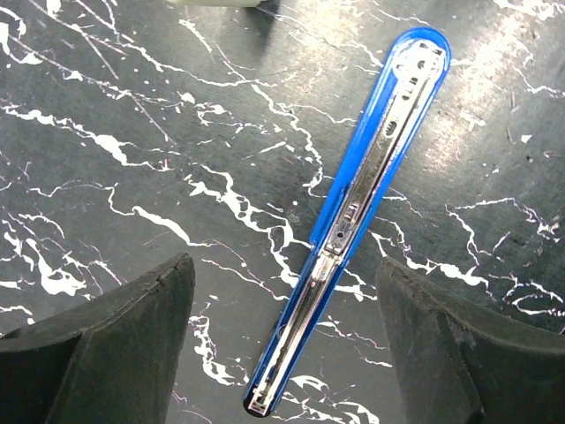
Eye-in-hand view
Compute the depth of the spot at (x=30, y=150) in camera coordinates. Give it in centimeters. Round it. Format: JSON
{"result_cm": 29}

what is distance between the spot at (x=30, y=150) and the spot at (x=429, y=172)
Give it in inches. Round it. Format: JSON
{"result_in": 11}

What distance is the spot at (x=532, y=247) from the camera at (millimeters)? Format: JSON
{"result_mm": 249}

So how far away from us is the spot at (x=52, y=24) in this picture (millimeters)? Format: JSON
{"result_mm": 261}

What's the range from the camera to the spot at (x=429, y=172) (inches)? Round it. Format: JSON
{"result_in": 10}

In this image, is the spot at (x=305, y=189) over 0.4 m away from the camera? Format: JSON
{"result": false}

